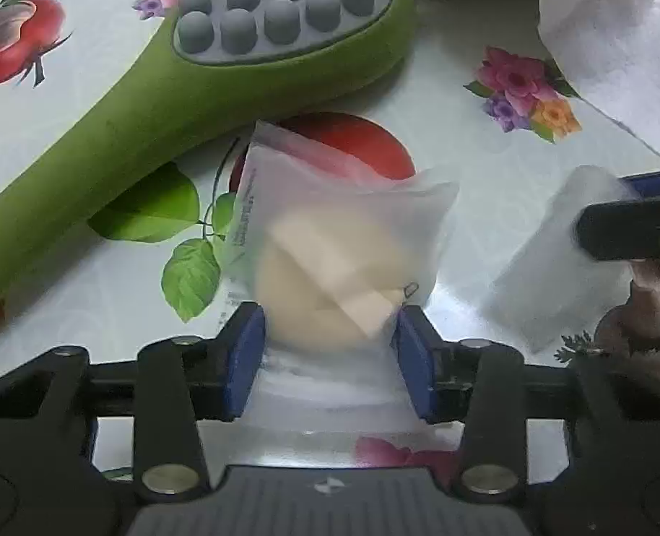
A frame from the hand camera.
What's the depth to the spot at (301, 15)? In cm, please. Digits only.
18.5
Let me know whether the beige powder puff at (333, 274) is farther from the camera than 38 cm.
no
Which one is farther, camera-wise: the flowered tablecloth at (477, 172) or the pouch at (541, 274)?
flowered tablecloth
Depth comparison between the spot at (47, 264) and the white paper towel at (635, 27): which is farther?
white paper towel at (635, 27)
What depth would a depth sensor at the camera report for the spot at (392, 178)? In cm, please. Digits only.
20.1
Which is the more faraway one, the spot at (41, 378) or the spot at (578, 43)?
spot at (578, 43)
